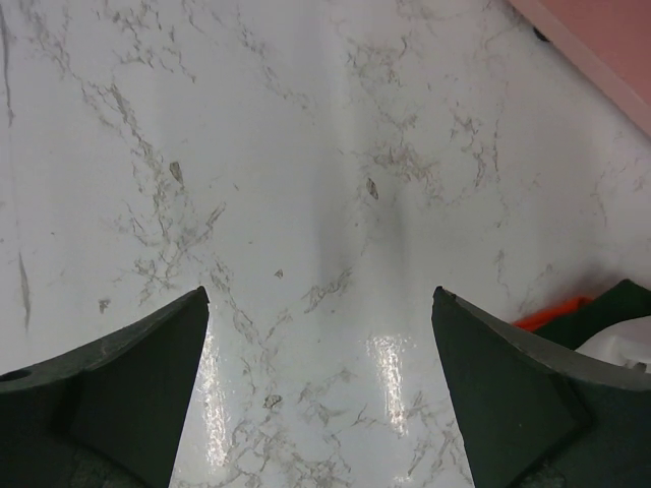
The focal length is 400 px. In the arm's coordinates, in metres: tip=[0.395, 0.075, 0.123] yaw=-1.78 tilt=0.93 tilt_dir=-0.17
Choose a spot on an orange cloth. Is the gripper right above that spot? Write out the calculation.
Orange cloth: at (532, 322)
Spot straight below the gripper: (329, 288)
Error right in the image ≈ 0.125 m
Error up in the image ≈ -0.022 m
Image right, in the arm's axes = (cos(yaw), sin(yaw)) = (cos(-1.78), sin(-1.78)) = (-0.208, -0.978)
Image up, in the arm's axes = (-sin(yaw), cos(yaw)) = (0.978, -0.208)
Move = error right × image right + error up × image up = 0.125 × (-0.208, -0.978) + (-0.022) × (0.978, -0.208) = (-0.048, -0.118) m
Target = tip + move = (0.395, 0.075) + (-0.048, -0.118) = (0.347, -0.043) m
Length of the move = √((-0.048)² + (-0.118)²) = 0.127 m
Lined up (within 0.02 m)? 0.127 ≥ 0.02, so no
